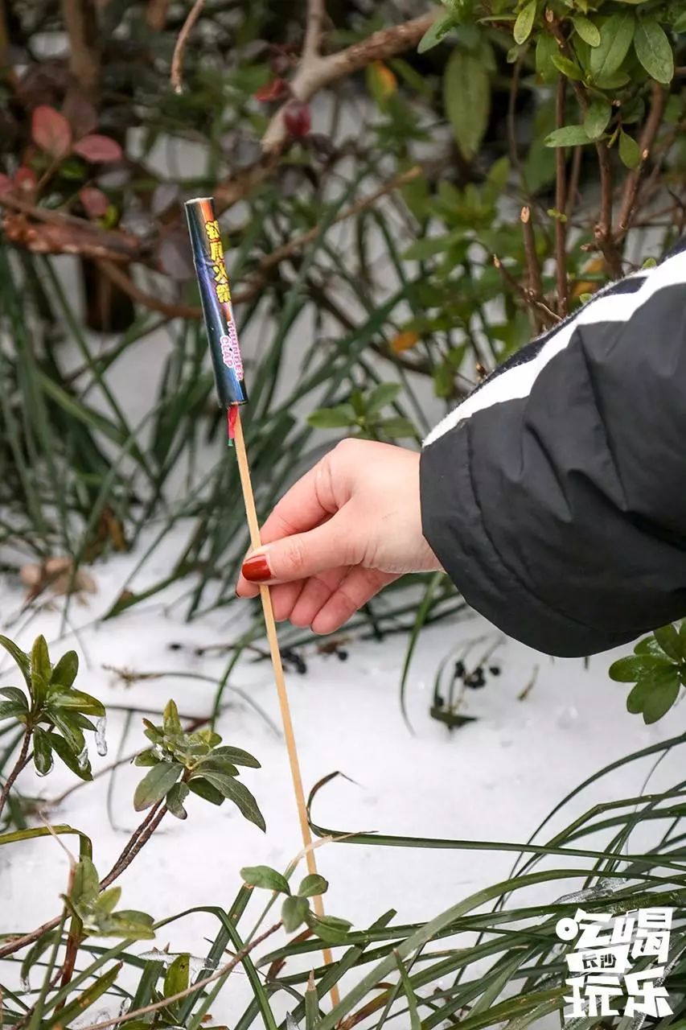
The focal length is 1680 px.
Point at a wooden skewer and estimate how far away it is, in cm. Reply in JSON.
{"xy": [279, 670], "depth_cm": 78.4}
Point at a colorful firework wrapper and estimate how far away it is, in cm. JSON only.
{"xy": [216, 302], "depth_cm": 77.8}
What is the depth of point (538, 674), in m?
1.08
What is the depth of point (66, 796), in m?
0.98
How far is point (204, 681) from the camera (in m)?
1.08
